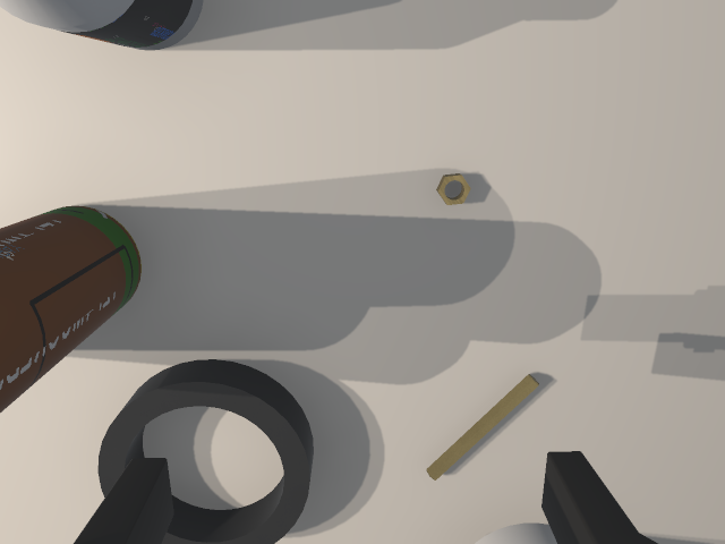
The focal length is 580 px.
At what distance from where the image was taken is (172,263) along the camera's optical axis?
274 mm

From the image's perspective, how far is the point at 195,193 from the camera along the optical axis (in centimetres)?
26.4

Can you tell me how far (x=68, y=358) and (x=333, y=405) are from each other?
133mm

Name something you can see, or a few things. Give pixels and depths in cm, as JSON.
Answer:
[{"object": "nut", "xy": [460, 196], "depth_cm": 26.0}]

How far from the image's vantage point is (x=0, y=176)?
0.262 m

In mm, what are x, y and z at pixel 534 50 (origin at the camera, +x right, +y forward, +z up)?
(74, 248, 95)

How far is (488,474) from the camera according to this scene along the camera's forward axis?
30.7cm

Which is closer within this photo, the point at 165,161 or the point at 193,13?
the point at 193,13

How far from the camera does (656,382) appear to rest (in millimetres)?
293

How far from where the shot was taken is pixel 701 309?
0.925 ft

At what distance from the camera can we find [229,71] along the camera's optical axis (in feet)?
0.819

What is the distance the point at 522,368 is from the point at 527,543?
0.310ft

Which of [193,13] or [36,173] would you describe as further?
[36,173]

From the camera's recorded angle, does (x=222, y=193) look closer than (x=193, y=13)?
No

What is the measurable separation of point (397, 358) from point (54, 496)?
0.646ft

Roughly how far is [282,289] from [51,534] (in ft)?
0.625

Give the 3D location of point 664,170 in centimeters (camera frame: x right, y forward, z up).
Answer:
(13.8, 26.3, 4.6)

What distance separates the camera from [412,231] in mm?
270
